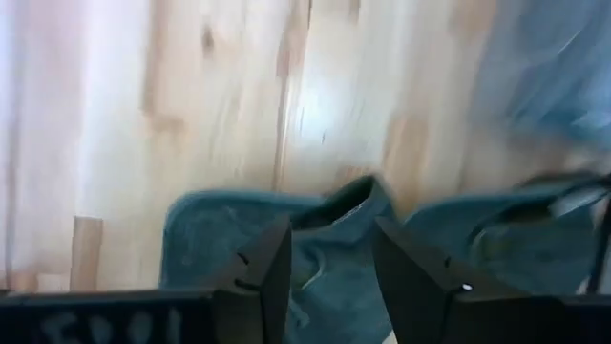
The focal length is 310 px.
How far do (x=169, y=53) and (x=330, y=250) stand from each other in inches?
8.48

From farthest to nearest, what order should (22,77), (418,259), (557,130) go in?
(557,130) → (22,77) → (418,259)

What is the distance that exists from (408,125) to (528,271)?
0.193 meters

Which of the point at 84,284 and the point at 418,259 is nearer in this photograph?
the point at 418,259

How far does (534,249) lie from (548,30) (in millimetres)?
226

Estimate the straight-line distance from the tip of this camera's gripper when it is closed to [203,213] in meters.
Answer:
0.185

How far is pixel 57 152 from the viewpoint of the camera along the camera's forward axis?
253 mm

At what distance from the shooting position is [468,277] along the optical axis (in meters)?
0.065

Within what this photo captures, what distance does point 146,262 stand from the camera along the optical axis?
0.902 ft

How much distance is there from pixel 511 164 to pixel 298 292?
259 millimetres

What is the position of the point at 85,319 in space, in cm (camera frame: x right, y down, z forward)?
(-2.6, 1.7, 3.6)

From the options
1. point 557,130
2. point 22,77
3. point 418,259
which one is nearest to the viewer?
point 418,259

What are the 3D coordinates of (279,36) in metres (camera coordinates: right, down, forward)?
(-0.026, -0.123, 0.273)

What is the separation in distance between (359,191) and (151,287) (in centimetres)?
20.5

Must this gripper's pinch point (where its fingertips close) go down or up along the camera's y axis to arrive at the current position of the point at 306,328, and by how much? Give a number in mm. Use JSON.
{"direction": "down", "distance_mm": 117}

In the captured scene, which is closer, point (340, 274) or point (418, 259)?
point (418, 259)

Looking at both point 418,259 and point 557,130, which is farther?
point 557,130

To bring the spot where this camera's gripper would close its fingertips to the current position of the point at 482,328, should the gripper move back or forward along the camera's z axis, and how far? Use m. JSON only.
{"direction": "back", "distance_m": 0.059}

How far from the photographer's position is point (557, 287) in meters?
0.315

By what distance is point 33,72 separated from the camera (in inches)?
9.62

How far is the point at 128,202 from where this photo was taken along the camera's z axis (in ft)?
0.876

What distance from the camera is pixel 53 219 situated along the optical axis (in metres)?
0.258

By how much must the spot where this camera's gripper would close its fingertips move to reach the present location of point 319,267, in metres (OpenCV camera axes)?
(-0.001, 0.060, 0.156)

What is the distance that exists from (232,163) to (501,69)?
286 millimetres

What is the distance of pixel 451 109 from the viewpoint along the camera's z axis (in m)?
0.309

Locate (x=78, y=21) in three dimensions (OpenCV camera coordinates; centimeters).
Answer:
(-18.4, -12.3, 24.6)

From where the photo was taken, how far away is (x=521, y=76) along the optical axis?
1.042 feet
